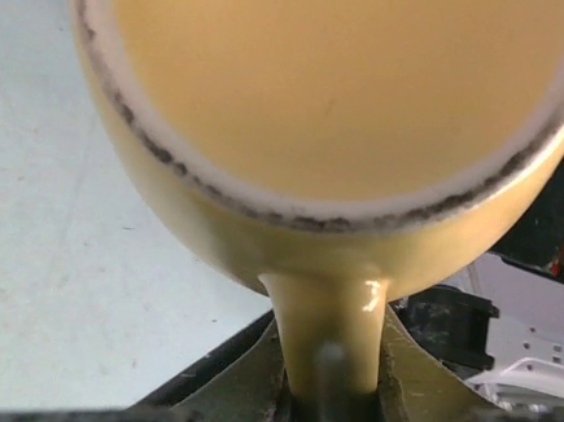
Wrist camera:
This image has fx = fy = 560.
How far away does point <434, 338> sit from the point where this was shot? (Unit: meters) about 0.454 m
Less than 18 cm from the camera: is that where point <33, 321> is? no
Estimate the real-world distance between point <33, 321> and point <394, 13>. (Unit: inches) about 13.5 in
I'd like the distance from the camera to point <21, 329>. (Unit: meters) about 0.351 m
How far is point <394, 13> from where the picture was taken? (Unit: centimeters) about 7.2 cm
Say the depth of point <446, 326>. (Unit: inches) about 18.0 in
